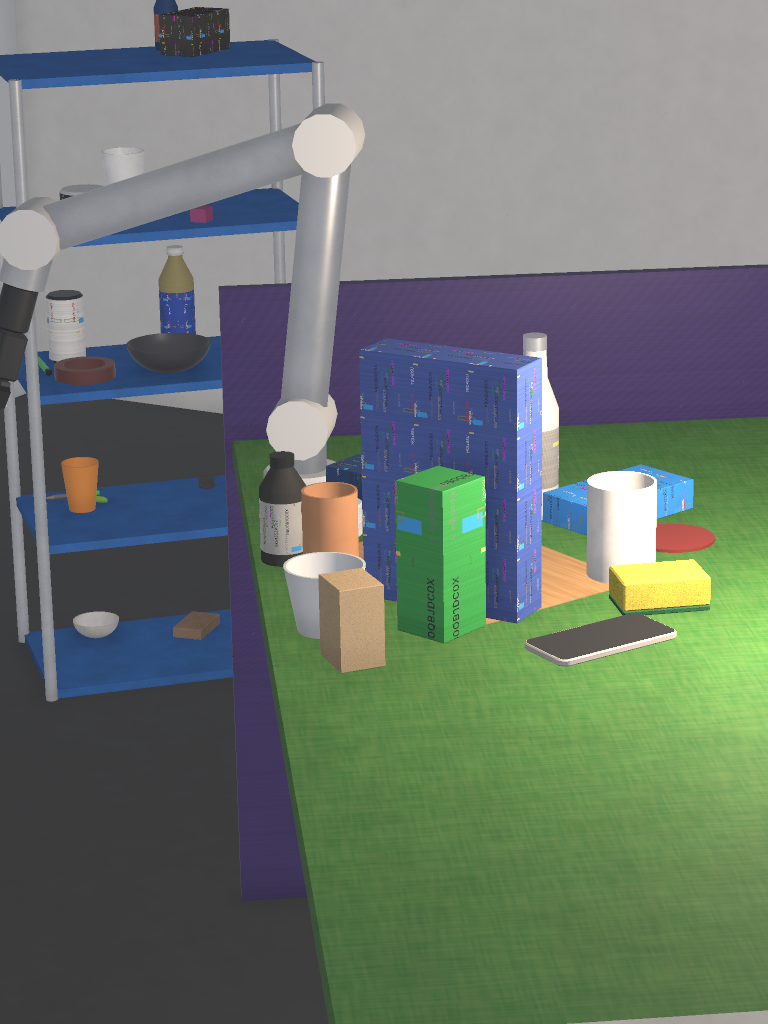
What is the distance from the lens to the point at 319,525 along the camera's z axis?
305.2 cm

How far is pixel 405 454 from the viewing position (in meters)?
2.950

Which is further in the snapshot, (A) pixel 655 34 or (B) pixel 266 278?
(B) pixel 266 278

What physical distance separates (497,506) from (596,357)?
815 mm

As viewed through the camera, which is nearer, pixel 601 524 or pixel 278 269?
pixel 601 524

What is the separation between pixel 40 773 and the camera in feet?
14.223

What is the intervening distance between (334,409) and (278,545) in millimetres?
333

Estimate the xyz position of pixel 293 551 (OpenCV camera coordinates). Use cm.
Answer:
(-10.8, 4.7, 313.6)

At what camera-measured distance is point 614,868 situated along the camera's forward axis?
2337 millimetres

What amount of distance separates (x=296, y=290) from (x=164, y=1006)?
100.4cm

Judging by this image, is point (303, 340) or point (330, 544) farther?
point (303, 340)

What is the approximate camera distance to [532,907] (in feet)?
7.436

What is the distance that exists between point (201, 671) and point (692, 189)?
168.4cm

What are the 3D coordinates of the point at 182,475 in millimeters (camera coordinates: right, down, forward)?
(-455, -82, 5931)

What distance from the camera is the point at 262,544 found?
314.8 cm

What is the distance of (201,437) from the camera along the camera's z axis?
20.418 ft

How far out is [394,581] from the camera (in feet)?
9.859
